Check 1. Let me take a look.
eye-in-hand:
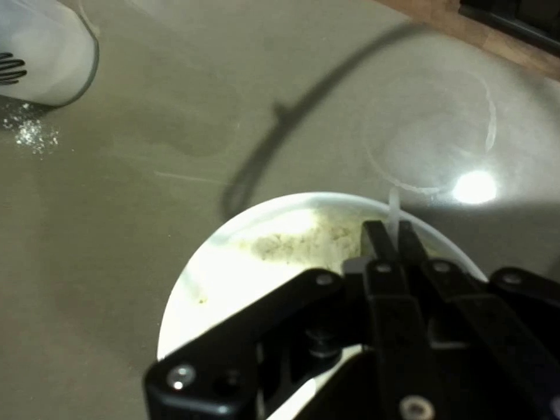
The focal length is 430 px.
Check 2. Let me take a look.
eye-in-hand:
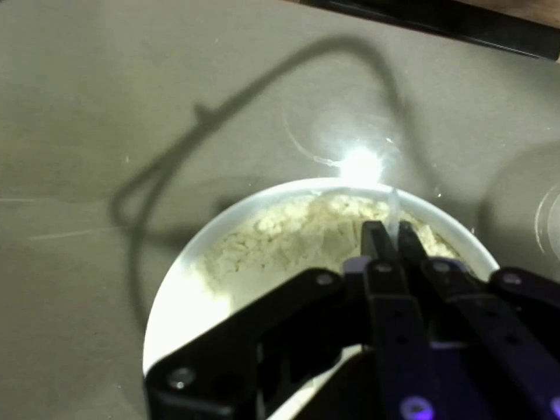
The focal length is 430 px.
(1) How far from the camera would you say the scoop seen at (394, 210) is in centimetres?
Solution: 17.7 centimetres.
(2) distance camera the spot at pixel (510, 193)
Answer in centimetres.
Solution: 23.3 centimetres.
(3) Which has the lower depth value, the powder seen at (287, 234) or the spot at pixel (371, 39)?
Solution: The powder seen at (287, 234).
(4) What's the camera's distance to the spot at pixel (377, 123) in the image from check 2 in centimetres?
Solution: 24.1 centimetres.
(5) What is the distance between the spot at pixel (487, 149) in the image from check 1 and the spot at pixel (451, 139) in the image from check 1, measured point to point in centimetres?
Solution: 1.9 centimetres.
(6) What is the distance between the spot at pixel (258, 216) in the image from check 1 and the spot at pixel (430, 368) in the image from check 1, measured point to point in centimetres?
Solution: 12.8 centimetres.
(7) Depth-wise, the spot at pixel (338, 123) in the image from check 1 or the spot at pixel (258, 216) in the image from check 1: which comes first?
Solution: The spot at pixel (258, 216) in the image from check 1.
